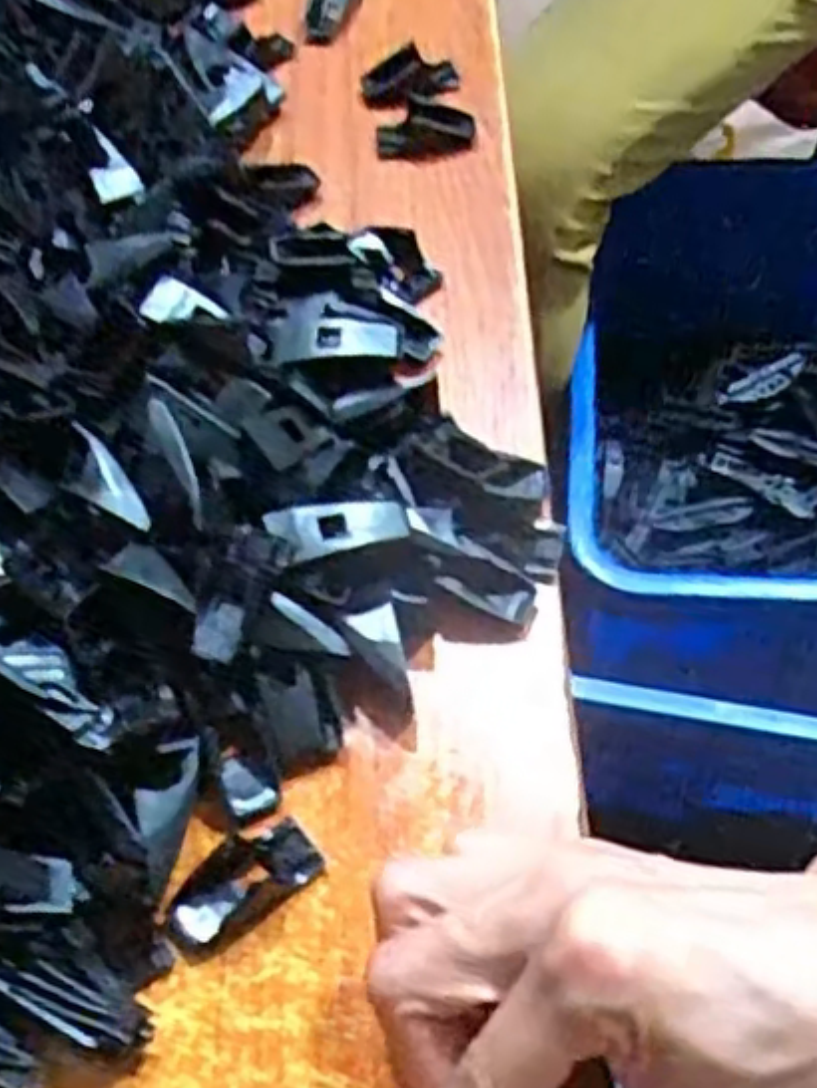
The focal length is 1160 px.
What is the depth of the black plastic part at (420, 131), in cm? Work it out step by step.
Edges: (376, 131), (476, 131)
Actual size ≈ 4.2 cm
Size in the image = 476 − 376 = 100 px
Distance = focal length × actual size / size in the image = 1160 × 4.2 / 100 = 48.7 cm
